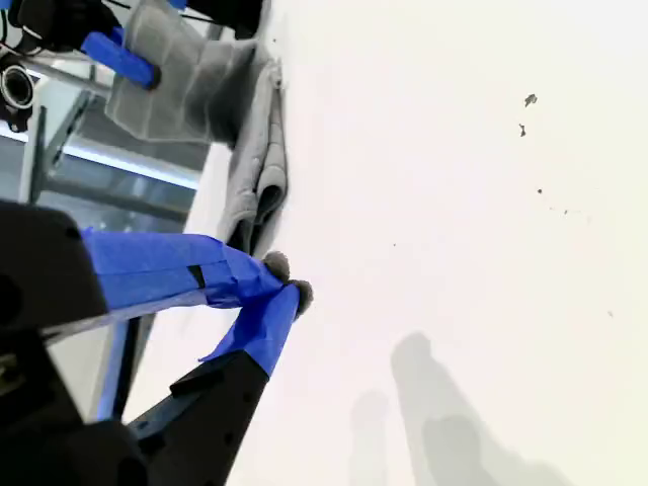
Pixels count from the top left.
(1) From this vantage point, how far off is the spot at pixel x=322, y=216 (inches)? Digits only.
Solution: 10.0
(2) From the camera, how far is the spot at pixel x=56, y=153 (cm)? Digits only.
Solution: 232.5
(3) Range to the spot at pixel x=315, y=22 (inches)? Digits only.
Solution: 14.2
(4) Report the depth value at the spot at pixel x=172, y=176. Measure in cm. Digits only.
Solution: 267.0
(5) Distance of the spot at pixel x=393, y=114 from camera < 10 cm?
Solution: nope
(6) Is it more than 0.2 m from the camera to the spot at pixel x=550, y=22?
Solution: nope
